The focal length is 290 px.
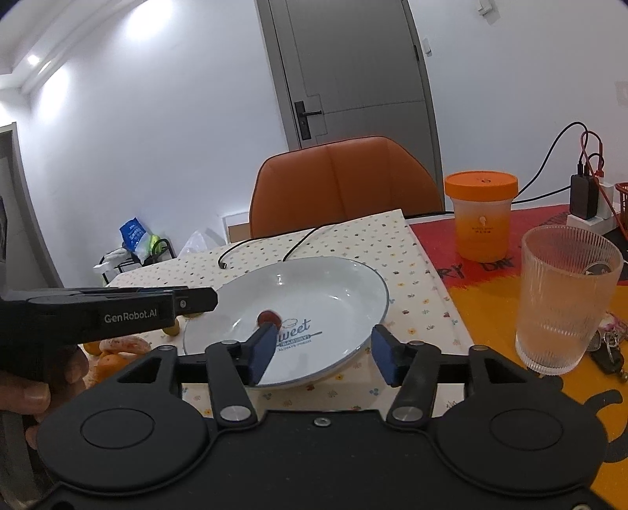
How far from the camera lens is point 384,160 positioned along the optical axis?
715 millimetres

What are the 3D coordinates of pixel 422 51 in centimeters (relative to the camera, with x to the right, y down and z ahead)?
(58.1, -122.0, 132.8)

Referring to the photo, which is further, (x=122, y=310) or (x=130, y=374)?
(x=122, y=310)

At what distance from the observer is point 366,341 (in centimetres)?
21.3

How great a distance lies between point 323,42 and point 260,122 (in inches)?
24.16

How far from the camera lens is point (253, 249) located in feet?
1.815

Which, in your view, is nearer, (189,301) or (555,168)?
(189,301)

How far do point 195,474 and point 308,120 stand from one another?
1736 mm

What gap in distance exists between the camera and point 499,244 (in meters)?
0.332

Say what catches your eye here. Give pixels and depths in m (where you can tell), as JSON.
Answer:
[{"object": "plate", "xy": [353, 283], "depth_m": 0.320}, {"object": "small fruit", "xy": [269, 317]}, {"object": "lidded jar", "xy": [481, 220], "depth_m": 0.323}, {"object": "chair", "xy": [345, 184], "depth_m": 0.741}]

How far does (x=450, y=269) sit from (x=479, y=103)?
3.301 ft

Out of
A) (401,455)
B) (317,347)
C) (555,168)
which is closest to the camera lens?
(401,455)

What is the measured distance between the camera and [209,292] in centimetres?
20.8

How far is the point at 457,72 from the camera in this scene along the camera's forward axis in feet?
3.389

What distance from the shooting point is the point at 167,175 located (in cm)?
171.3

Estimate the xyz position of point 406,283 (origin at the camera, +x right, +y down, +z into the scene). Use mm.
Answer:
(99, 28, 337)

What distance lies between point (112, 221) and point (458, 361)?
2.471m

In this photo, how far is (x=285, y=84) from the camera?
1466 millimetres
